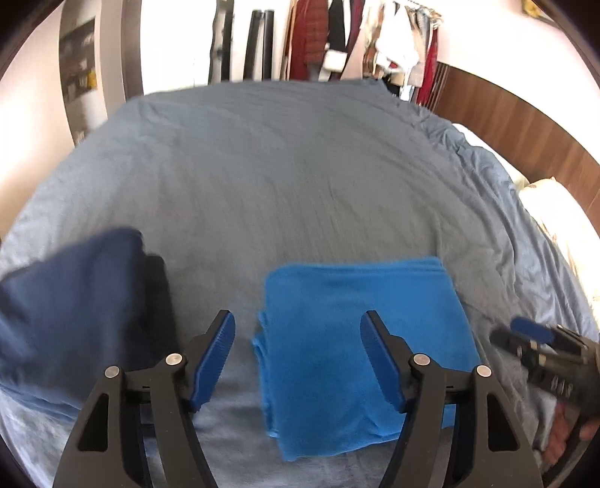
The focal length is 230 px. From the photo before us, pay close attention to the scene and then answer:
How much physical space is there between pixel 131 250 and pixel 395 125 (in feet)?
2.80

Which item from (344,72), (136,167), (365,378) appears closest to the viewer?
(365,378)

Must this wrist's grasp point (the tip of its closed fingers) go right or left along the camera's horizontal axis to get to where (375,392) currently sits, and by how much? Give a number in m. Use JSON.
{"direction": "right", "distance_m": 0.053}

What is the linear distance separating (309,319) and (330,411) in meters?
0.07

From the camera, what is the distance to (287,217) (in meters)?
0.30

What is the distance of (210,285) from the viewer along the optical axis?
22.4 cm

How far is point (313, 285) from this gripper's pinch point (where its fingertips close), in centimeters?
5.4

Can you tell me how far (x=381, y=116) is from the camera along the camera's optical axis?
0.72 meters

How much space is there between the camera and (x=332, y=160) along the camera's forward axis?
16.46 inches

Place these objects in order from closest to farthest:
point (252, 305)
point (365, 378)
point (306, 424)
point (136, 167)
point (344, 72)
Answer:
point (306, 424) < point (365, 378) < point (252, 305) < point (136, 167) < point (344, 72)

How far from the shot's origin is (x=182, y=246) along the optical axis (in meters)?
0.25

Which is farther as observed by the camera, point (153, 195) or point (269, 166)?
point (269, 166)

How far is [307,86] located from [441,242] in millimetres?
965

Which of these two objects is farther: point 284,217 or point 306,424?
point 284,217

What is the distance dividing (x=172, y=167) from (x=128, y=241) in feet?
0.91

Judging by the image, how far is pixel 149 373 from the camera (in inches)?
2.47

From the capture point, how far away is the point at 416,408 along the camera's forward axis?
0.157 ft

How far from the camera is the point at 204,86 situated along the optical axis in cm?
82.7

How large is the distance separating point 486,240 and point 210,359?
48.8 centimetres

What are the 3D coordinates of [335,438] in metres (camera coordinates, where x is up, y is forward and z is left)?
(-0.114, 0.110, -0.023)

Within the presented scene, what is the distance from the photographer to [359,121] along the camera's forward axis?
0.62 meters

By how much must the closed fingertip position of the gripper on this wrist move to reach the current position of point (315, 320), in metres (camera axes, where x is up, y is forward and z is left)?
(-0.012, 0.032, -0.013)

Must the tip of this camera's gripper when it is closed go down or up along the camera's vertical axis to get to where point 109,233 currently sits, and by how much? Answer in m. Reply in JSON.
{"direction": "up", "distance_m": 0.053}

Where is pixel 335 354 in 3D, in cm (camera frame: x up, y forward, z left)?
(-6.7, 14.8, -2.6)

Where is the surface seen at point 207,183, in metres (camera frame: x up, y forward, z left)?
(0.114, 0.331, 0.142)

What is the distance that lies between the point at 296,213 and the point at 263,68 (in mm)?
1400
